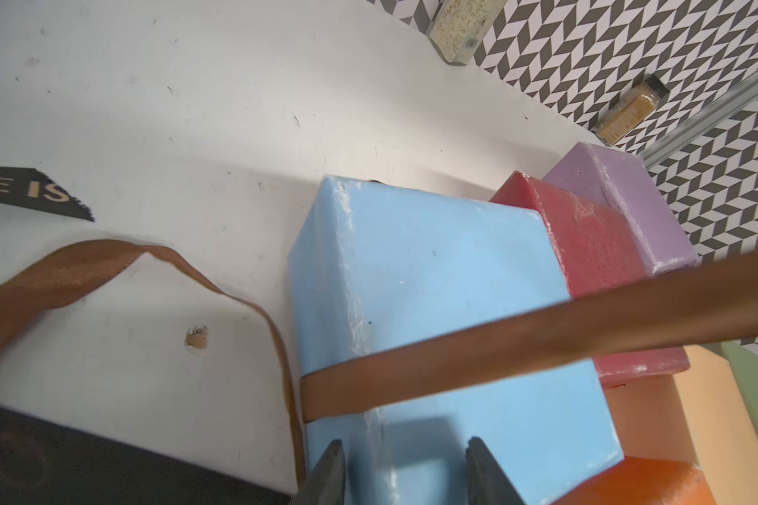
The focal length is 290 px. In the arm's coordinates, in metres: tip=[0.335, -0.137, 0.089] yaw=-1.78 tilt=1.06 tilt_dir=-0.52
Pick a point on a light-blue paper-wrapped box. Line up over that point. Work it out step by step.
Light-blue paper-wrapped box: pixel (410, 264)
Spot straight below the gripper: (382, 439)
Offset right in the image ~ 0.010 m
Offset up in the image ~ 0.059 m
Image right, in the arm's axes = (cos(yaw), sin(yaw)) = (cos(-1.78), sin(-1.78)) = (-0.208, -0.978)
Image up, in the arm's axes = (-sin(yaw), cos(yaw)) = (0.978, -0.208)
Move = offset right * image right + offset up * image up = 0.010 * (-0.208, -0.978) + 0.059 * (0.978, -0.208) = (0.056, -0.022) m
Goal = tip + move = (0.335, -0.137) + (0.056, -0.022) = (0.391, -0.159) m
Distance to move = sqrt(0.056**2 + (-0.022)**2) = 0.060 m
Lined up to begin with (within 0.02 m)? 0.060 >= 0.02, so no
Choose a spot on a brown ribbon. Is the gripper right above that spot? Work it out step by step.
Brown ribbon: pixel (81, 266)
Spot straight below the gripper: (382, 439)
Offset right in the image ~ -0.116 m
Offset up in the image ~ 0.065 m
Image right, in the arm's axes = (cos(yaw), sin(yaw)) = (cos(-1.78), sin(-1.78)) = (-0.208, -0.978)
Image up, in the arm's axes = (-sin(yaw), cos(yaw)) = (0.978, -0.208)
Move = offset right * image right + offset up * image up = -0.116 * (-0.208, -0.978) + 0.065 * (0.978, -0.208) = (0.088, 0.100) m
Goal = tip + move = (0.335, -0.137) + (0.088, 0.100) = (0.423, -0.037) m
Distance to move = sqrt(0.088**2 + 0.100**2) = 0.133 m
Lined up (within 0.02 m)? 0.133 >= 0.02, so no
